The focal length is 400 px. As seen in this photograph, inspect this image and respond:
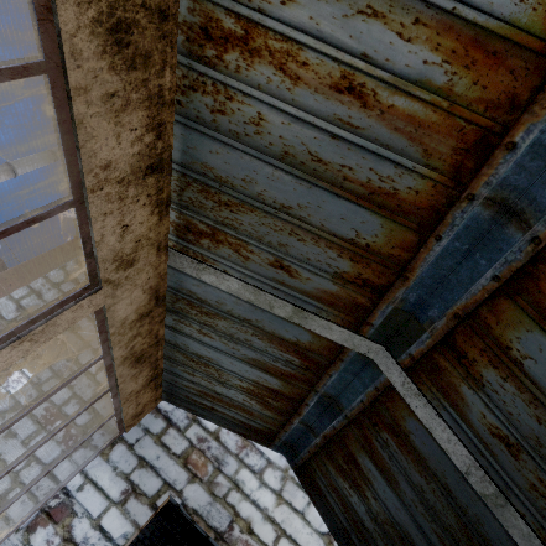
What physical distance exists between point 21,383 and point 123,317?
308cm

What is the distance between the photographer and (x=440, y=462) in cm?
288

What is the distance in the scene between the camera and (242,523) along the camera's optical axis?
487 centimetres

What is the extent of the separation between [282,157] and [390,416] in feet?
7.47

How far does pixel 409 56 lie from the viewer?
1582 millimetres

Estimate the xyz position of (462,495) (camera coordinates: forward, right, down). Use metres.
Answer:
(2.80, 1.38, 1.62)

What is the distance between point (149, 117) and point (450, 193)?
159cm

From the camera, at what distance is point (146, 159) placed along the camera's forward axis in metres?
2.28

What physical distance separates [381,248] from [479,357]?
880 millimetres

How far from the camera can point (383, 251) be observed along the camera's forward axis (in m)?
2.35

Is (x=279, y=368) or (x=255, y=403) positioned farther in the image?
(x=255, y=403)

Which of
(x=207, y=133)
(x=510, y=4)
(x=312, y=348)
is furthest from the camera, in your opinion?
(x=312, y=348)

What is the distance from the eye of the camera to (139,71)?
1866mm

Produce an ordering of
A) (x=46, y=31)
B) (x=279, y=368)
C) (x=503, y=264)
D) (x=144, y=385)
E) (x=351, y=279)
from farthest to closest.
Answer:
(x=144, y=385)
(x=279, y=368)
(x=351, y=279)
(x=503, y=264)
(x=46, y=31)

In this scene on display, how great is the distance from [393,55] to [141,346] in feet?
10.7

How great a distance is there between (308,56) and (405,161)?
2.19 ft

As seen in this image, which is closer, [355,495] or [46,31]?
[46,31]

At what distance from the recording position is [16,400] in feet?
17.1

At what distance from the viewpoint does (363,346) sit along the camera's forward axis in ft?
9.97

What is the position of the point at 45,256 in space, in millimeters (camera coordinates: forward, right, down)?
(81010, -43636, -3172)

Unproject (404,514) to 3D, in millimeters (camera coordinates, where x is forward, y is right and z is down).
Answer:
(3495, 1184, 2160)

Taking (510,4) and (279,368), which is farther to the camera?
(279,368)

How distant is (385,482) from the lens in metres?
3.57
